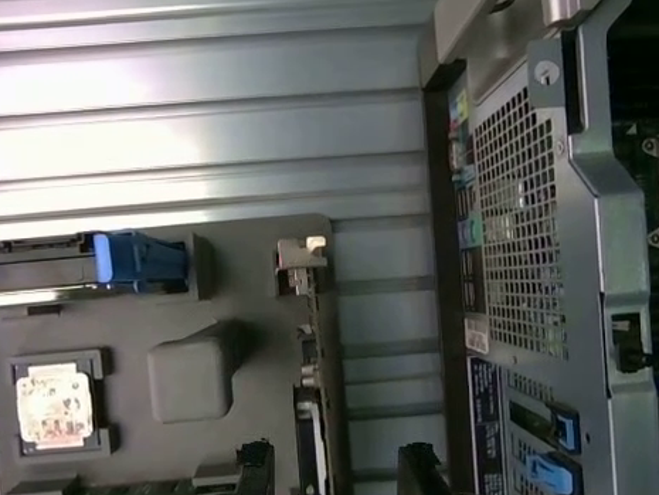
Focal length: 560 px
> Estimate the distance from the camera to the spot at pixel 143,21. Tell me briefly.
Roughly 13.9 inches from the viewpoint.
> Which is farther from the spot the photo was taken from, the spot at pixel 26,33 or the spot at pixel 500,278? Tell me briefly.
The spot at pixel 26,33 is farther.
> Is the spot at pixel 112,288 set back farther from the camera than the spot at pixel 44,29? True or false?
False.
> Compare the spot at pixel 610,186 with the spot at pixel 51,27: which one is closer to the camera? Tell me briefly.
The spot at pixel 610,186 is closer to the camera.
> how far is it the spot at pixel 51,27 to the spot at pixel 26,33
Tell me briefly.
About 0.6 inches apart.
